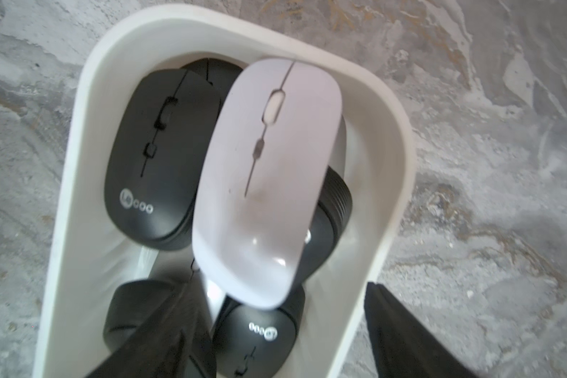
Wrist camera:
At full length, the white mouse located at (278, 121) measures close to 0.10 meters.
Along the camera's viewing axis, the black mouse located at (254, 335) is 0.17 meters out.
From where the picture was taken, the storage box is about 0.12 meters away.
